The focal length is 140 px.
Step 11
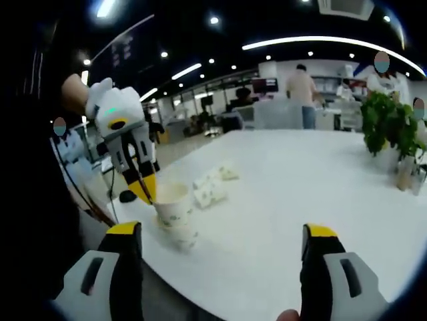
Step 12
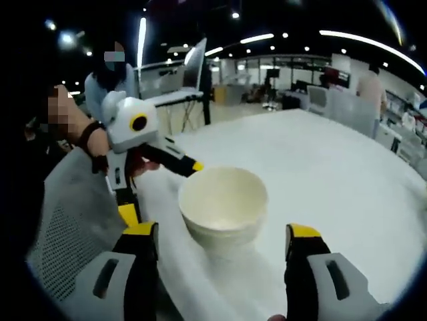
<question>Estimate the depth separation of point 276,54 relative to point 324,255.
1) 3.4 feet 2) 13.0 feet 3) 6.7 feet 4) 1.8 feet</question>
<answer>2</answer>
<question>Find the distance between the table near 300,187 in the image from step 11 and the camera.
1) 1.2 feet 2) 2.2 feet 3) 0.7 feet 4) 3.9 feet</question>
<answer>1</answer>
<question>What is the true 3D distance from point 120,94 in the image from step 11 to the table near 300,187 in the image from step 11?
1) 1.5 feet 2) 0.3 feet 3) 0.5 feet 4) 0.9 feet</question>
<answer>1</answer>
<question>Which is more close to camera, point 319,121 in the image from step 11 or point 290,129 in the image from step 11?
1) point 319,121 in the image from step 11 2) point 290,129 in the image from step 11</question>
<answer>2</answer>
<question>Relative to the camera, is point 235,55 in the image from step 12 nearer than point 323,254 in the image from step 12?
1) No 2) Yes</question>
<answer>1</answer>
